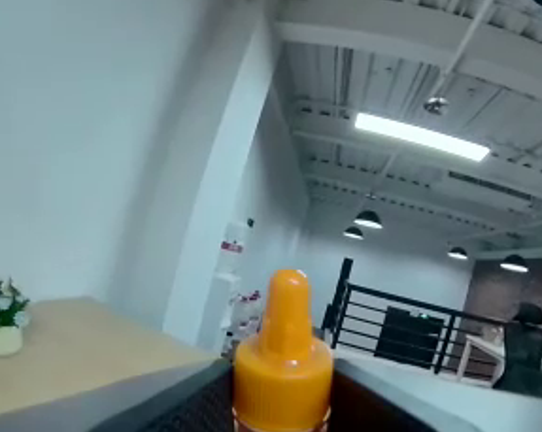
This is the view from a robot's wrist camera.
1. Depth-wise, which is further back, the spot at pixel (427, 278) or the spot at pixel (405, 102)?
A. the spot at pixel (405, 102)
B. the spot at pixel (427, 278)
B
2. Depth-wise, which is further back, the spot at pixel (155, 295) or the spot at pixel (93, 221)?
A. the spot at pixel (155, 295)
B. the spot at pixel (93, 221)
A
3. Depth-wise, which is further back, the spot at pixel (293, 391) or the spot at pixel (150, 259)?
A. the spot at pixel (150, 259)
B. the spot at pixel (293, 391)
A
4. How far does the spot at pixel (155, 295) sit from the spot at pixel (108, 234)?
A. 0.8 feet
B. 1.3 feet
B
